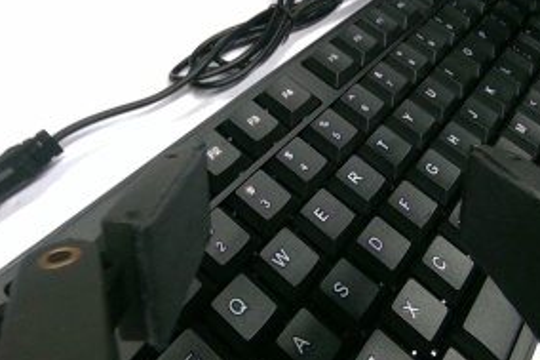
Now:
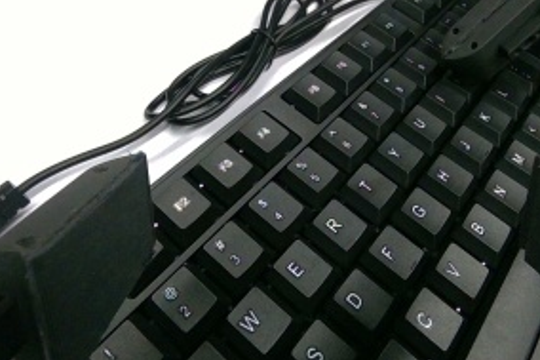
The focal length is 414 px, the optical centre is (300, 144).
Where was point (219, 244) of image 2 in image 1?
[250, 190]
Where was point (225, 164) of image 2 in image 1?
[253, 120]
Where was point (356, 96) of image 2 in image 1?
[372, 66]
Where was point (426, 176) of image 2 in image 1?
[438, 139]
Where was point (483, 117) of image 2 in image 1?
[489, 90]
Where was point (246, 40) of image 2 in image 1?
[264, 14]
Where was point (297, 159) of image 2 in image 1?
[320, 118]
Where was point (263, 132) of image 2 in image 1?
[287, 93]
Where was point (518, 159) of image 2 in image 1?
[520, 128]
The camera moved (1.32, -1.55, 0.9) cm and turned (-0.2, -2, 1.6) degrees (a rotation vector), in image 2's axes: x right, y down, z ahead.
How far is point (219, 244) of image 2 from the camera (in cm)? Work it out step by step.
Match in image 1: (250, 190)
Lens distortion: small
Corrected for the turn = (250, 190) rotated by (0.2, 2, -1.6) degrees = (266, 190)
Parallax in y = 190 - 244 = -54 px
Pixels from centre = 190 - 144 = 46 px
Depth = (focal length * move down - pixels from centre * move ahead) / parallax = (414 * (-1.55) - 46 * 0.9) / (-54) = (-641.7 - 41.4) / (-54) = -683.1 / (-54) = 12.7 cm
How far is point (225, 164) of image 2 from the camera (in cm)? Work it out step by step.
Match in image 1: (253, 120)
Lens distortion: small
Corrected for the turn = (253, 120) rotated by (0.2, 2, -1.6) degrees = (267, 120)
Parallax in y = 120 - 164 = -44 px
Pixels from centre = 120 - 144 = -24 px
Depth = (focal length * move down - pixels from centre * move ahead) / parallax = (414 * (-1.55) - (-24) * 0.9) / (-44) = (-641.7 - (-21.6)) / (-44) = -620.1 / (-44) = 14.1 cm
